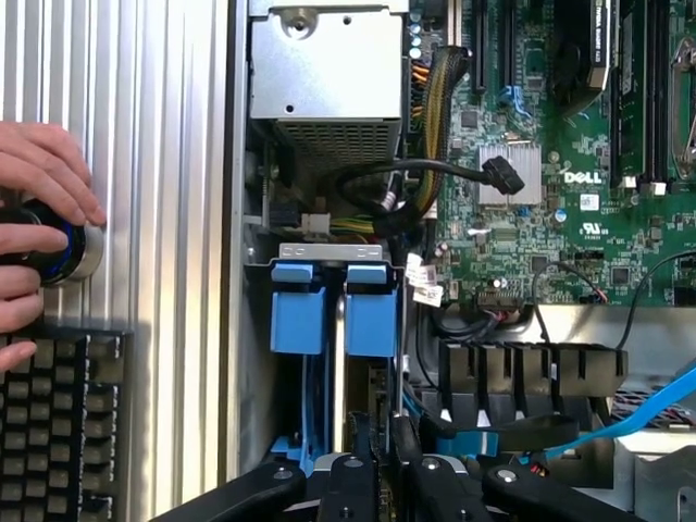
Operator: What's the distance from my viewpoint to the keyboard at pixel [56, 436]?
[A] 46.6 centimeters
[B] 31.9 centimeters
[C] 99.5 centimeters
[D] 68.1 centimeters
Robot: [B] 31.9 centimeters
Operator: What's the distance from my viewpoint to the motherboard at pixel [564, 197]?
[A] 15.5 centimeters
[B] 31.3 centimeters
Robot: [B] 31.3 centimeters
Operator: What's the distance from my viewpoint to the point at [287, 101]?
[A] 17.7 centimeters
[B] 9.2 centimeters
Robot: [A] 17.7 centimeters
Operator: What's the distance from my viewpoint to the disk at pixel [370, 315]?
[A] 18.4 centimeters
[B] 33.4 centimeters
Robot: [A] 18.4 centimeters
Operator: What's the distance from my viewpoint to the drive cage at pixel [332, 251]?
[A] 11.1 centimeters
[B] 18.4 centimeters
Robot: [B] 18.4 centimeters
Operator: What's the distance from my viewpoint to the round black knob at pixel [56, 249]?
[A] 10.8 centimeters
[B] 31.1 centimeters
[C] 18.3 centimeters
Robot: [B] 31.1 centimeters
